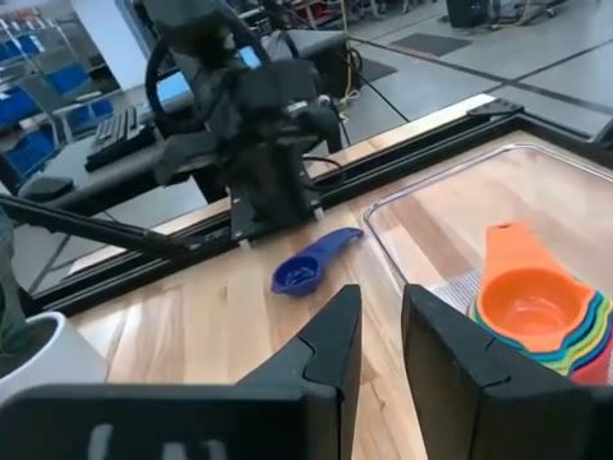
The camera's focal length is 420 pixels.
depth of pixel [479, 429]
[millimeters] 59 mm.
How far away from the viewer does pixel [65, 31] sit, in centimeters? 448.6 cm.
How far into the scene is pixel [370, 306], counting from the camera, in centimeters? 39.3 cm.
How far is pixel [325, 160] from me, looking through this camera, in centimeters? 67.9 cm.
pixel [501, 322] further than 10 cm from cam Yep.
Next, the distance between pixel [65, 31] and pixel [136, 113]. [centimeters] 422.4 cm.
